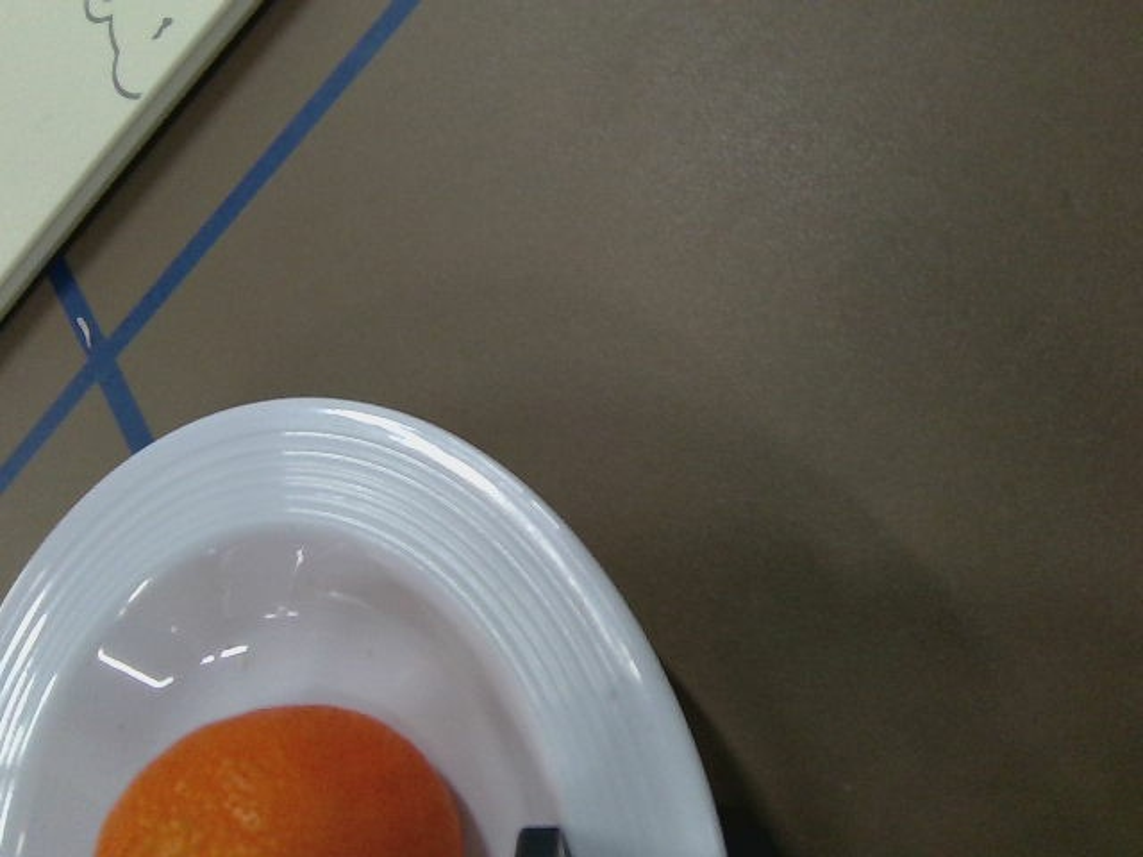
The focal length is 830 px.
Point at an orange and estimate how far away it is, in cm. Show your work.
Pixel: (315, 781)
Opposite edges: (134, 781), (442, 781)
Size in pixels = 442 − 134 = 308 px
Actual size ≈ 5.9 cm
Distance from the camera = focal length × actual size / size in pixels = 830 × 5.9 / 308 = 15.9 cm
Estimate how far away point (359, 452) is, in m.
0.180
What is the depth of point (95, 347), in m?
0.291
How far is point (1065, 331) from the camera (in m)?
0.158
